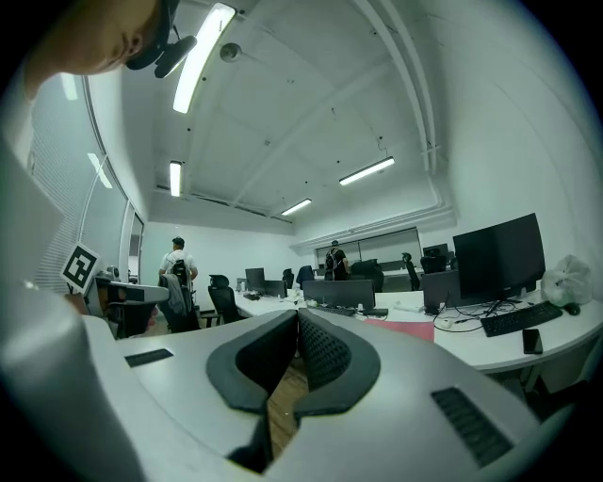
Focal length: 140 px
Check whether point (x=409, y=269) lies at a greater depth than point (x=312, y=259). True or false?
False.
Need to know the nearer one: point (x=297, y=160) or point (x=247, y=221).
point (x=297, y=160)
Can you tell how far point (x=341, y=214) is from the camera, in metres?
4.51
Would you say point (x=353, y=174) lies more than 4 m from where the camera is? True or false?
False.
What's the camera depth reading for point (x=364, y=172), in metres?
2.52
